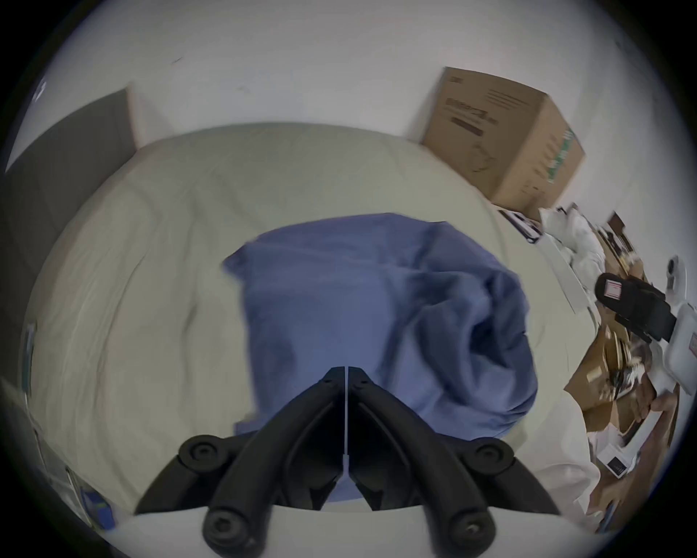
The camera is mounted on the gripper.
In the comparison between point (338, 133) and point (224, 244), the closer to the camera is point (224, 244).
The z-distance from the camera to point (187, 150) is 44.4 cm.
The depth of point (342, 387) is 8.6 cm.
The distance from the camera to point (371, 235) comes out to 30.2 cm.
